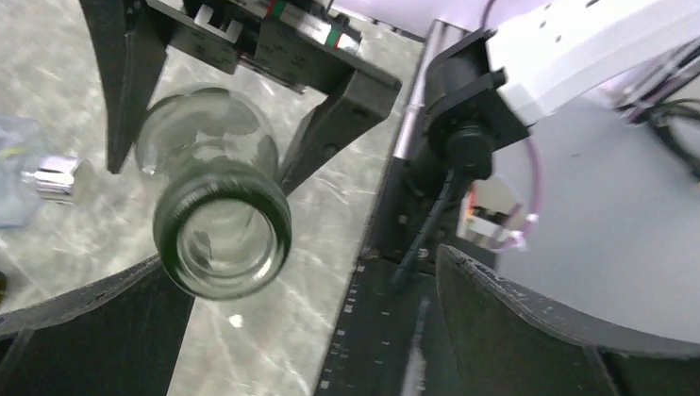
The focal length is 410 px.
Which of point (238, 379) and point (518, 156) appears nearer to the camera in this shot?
point (238, 379)

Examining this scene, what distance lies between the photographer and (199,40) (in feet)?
0.649

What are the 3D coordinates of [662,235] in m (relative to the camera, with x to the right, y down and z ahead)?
(0.356, 0.043, 0.473)

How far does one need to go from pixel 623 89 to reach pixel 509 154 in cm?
24.5

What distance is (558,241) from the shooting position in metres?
0.426

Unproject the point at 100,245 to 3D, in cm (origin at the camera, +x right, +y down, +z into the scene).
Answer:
(-19.6, 3.7, 31.0)

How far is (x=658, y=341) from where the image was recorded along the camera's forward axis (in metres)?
0.071

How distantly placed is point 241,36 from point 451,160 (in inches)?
7.36

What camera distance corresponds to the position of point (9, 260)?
0.944 ft

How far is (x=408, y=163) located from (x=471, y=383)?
1.016 ft

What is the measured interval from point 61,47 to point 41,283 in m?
0.256

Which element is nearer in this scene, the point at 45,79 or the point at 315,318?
the point at 315,318

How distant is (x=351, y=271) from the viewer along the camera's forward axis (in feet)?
1.158

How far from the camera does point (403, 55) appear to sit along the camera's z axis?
0.534 m

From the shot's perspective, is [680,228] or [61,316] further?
[680,228]

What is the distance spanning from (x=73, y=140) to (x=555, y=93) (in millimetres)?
391

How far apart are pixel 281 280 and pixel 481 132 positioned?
193 millimetres

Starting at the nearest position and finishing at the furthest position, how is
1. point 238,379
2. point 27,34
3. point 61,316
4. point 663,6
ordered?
point 61,316, point 663,6, point 238,379, point 27,34

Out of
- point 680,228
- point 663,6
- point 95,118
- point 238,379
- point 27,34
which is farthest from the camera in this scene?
point 680,228

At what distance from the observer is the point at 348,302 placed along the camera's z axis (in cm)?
33.6

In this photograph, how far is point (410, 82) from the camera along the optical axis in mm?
509

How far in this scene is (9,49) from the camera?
0.387 m

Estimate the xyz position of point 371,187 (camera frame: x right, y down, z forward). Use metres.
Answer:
(0.021, -0.011, 0.406)
